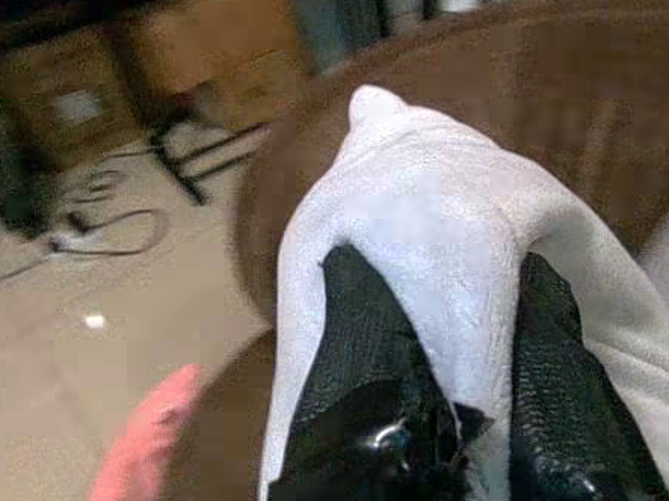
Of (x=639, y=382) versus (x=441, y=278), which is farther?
(x=639, y=382)

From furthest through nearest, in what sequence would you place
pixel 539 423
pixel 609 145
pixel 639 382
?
pixel 609 145 → pixel 639 382 → pixel 539 423

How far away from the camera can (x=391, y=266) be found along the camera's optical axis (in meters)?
0.072

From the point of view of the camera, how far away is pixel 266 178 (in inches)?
26.08

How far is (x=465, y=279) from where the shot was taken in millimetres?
65

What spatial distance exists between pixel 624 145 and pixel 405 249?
547 millimetres

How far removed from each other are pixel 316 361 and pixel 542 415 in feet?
0.079

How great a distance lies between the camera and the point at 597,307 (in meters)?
0.110

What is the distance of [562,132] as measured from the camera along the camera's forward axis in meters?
0.579

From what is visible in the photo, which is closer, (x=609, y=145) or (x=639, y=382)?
(x=639, y=382)

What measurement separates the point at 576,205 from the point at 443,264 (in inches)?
2.00

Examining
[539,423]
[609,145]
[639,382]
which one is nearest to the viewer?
[539,423]

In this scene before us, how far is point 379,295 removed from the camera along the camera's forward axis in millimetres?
70

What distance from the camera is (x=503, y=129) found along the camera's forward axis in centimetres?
61.2

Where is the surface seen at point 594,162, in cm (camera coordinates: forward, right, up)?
(56.3, 24.9, 8.4)

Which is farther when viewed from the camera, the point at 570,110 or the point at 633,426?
the point at 570,110

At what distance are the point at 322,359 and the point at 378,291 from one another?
10 mm

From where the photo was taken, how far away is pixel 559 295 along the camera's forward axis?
0.072 m

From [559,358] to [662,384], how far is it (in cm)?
5.9

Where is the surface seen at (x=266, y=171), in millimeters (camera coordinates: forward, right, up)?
(665, -71, 85)

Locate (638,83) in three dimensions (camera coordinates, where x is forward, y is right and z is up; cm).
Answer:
(53.3, 27.9, 15.3)

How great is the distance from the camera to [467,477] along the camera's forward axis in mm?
60
